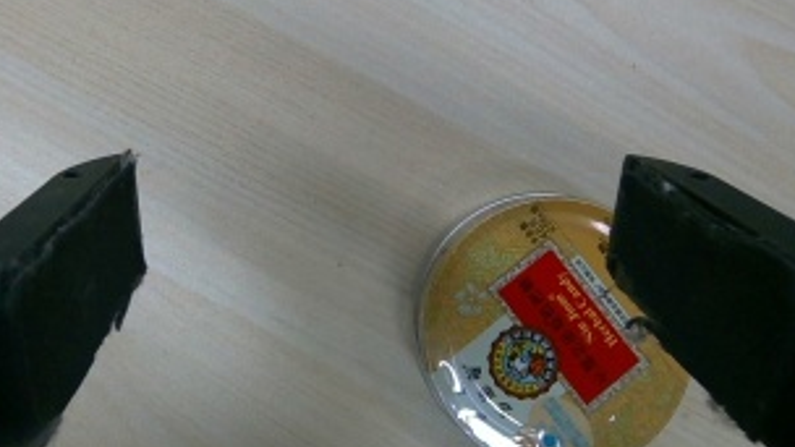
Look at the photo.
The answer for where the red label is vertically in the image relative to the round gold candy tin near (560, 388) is up.
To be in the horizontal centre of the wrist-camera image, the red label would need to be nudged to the left.
